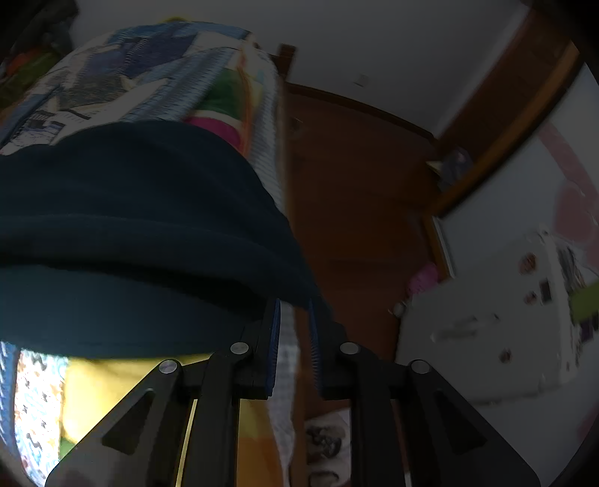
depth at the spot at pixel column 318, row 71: 124.1 cm
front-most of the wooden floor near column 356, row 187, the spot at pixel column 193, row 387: The spot at pixel column 193, row 387
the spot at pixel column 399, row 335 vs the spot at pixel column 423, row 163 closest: The spot at pixel column 399, row 335
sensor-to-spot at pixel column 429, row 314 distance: 64.3 cm
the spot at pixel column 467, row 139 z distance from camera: 123.8 cm
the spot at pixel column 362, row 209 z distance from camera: 106.9 cm
